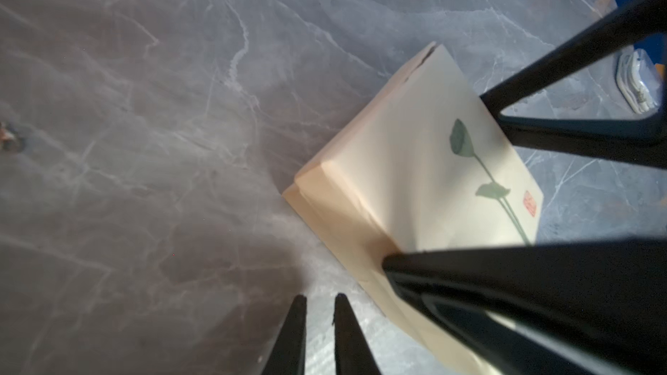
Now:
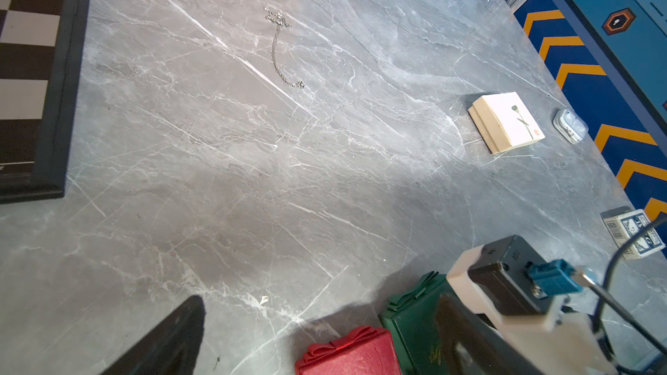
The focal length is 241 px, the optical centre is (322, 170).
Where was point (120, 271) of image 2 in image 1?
out of view
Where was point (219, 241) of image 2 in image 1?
out of view
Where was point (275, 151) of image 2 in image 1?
out of view
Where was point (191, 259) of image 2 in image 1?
out of view
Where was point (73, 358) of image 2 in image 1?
out of view
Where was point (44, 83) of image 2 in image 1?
out of view
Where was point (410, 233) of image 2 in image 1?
out of view
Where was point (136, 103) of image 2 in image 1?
out of view
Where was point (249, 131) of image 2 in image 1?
out of view
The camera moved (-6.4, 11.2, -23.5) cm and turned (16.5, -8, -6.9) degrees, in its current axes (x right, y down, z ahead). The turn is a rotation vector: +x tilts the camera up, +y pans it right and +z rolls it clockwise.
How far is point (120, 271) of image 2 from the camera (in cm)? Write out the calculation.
Match in image 1: out of view, so can't triangulate
Depth by eye ~ 20.2 cm
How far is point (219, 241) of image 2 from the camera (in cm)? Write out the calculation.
Match in image 1: out of view, so can't triangulate
Depth by eye ~ 23.2 cm
